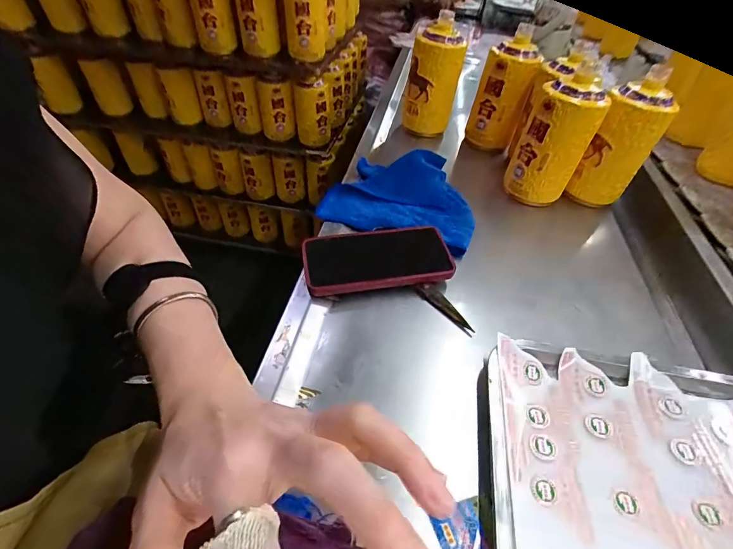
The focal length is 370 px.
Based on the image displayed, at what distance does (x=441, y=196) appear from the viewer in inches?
20.59

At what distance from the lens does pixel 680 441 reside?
0.313 m

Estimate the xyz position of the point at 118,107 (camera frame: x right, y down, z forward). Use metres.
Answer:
(-0.715, -0.482, 1.064)

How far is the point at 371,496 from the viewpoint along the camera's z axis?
123 millimetres

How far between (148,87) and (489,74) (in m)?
0.907

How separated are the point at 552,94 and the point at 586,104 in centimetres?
4.5

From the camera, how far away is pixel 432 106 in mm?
661

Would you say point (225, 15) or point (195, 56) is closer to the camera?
point (225, 15)

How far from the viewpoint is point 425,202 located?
0.523 m

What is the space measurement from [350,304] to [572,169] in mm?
390

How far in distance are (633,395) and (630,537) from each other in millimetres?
122

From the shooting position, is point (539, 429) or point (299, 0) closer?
point (539, 429)

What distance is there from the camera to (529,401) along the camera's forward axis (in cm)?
33.1

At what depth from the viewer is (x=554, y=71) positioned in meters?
0.579

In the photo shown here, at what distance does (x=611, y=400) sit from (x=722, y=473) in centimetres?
8.7

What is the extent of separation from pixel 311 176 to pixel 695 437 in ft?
3.210

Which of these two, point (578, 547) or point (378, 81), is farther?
point (378, 81)

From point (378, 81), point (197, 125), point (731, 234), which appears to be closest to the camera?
point (731, 234)

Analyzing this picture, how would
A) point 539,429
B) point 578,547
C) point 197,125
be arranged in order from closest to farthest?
1. point 578,547
2. point 539,429
3. point 197,125

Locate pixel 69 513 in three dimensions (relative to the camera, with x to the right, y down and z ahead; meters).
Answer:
(-0.213, 0.172, 0.266)

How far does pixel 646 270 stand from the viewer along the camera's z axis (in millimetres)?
617

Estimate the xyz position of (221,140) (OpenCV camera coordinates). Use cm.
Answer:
(-40.7, -37.8, 103.9)

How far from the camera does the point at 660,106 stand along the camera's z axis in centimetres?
50.0
